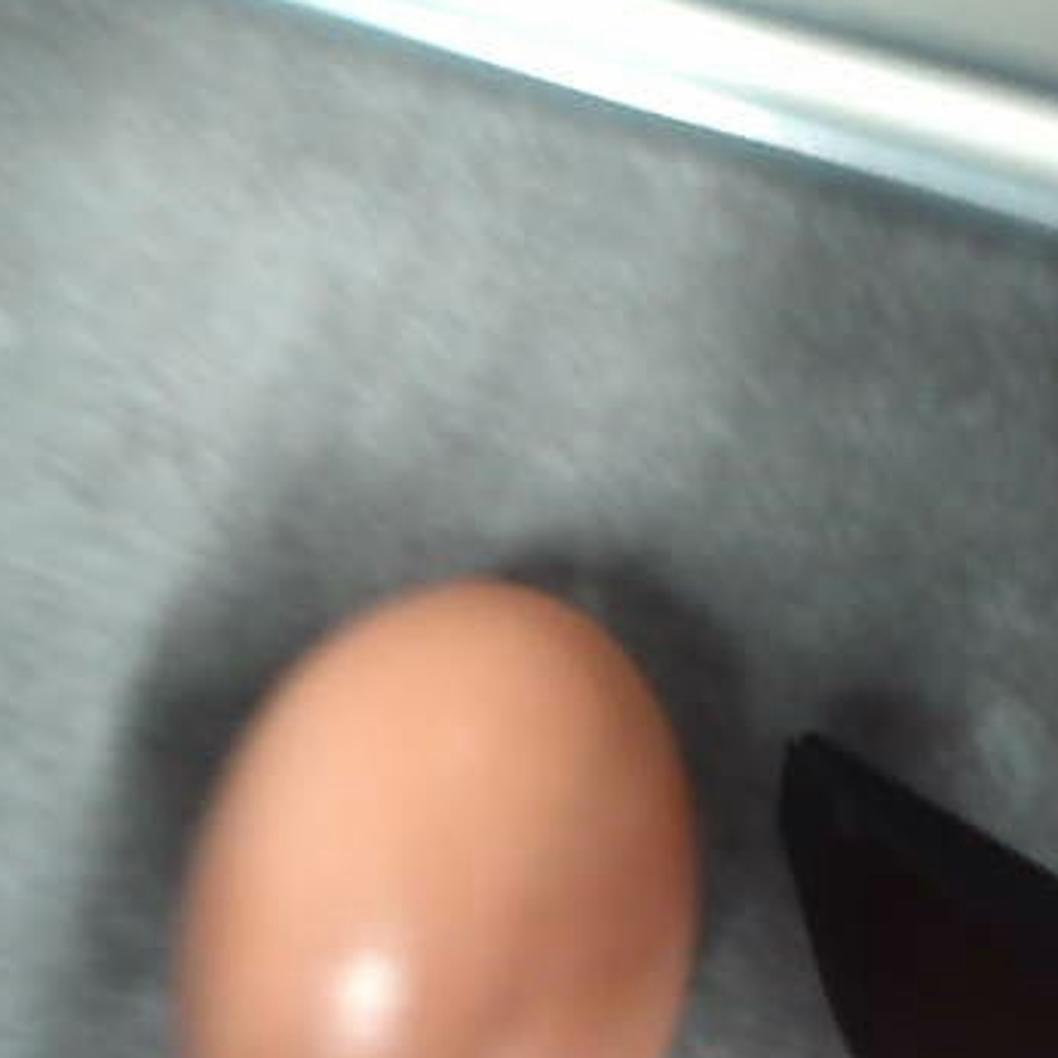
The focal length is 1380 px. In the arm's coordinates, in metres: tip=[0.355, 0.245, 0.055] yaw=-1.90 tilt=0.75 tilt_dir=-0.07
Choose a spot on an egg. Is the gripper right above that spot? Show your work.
Egg: pixel (437, 887)
Spot straight below the gripper: (363, 784)
Gap right in the image ≈ 0.007 m
Gap up in the image ≈ -0.009 m
Image right, in the arm's axes = (cos(yaw), sin(yaw)) = (cos(-1.90), sin(-1.90)) = (-0.323, -0.946)
Image up, in the arm's axes = (-sin(yaw), cos(yaw)) = (0.946, -0.323)
Move = gap right × image right + gap up × image up = 0.007 × (-0.323, -0.946) + (-0.009) × (0.946, -0.323) = (-0.011, -0.004) m
Target = tip + move = (0.355, 0.245) + (-0.011, -0.004) = (0.344, 0.241) m
Distance to move = √((-0.011)² + (-0.004)²) = 0.012 m
Lined up (within 0.02 m)? 0.012 < 0.02, so yes
